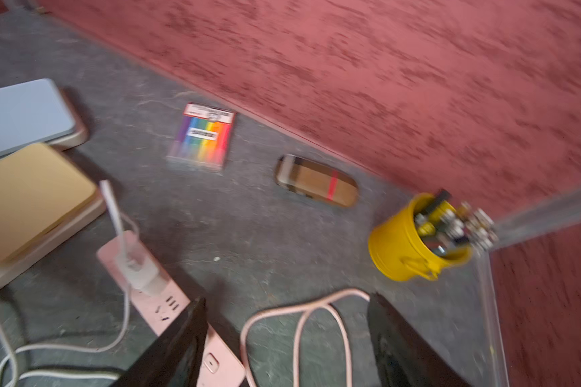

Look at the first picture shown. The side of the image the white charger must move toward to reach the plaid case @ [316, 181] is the right.
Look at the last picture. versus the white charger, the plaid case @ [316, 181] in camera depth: farther
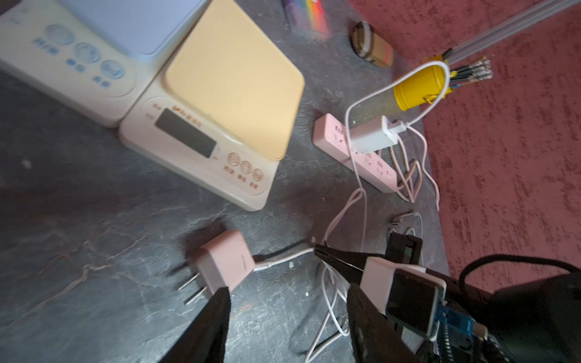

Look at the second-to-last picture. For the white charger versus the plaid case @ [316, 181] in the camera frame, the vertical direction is down.
